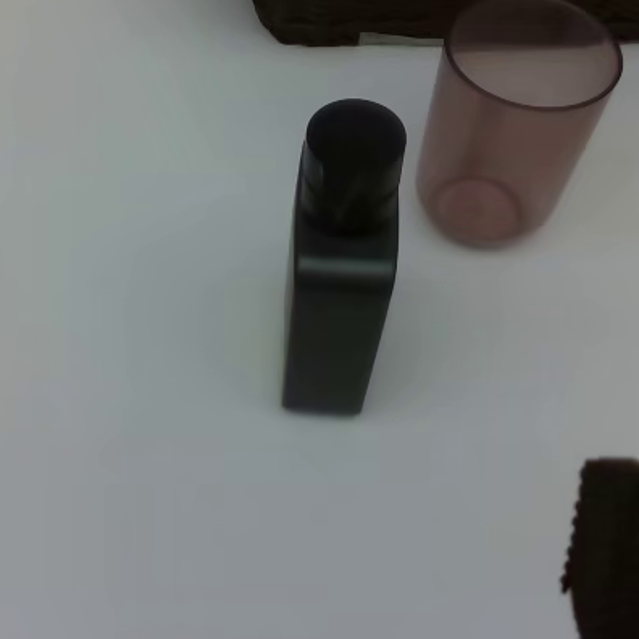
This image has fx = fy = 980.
Q1. Quick one: the mauve cup seen at (531, 70) narrower than 3.6 cm? True or false?
A1. False.

Q2. With the dark pump bottle seen at (347, 187) as the fixed target, is the mauve cup seen at (531, 70) moved down or up in the image?
A2. down

Q3. Which way along the image's horizontal axis does the dark pump bottle seen at (347, 187) need to go to meet the mauve cup seen at (531, 70)? Reply with left or right.
A3. right

